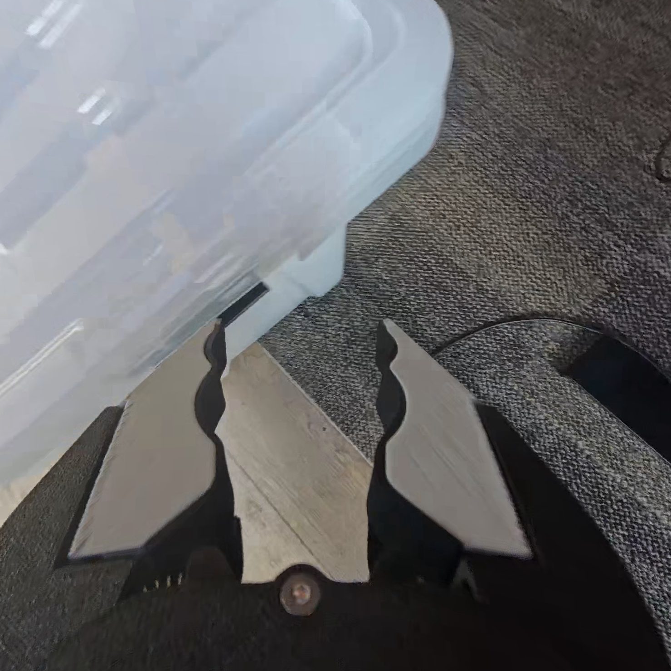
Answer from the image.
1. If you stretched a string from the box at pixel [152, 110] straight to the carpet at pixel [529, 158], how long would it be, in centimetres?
57.3 cm
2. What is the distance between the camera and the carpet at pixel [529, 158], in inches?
24.1 in
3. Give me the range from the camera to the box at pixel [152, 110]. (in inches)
9.3 in
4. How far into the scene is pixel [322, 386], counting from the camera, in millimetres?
603 mm
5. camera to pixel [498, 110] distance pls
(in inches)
24.9 in
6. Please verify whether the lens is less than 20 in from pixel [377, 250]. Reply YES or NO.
NO
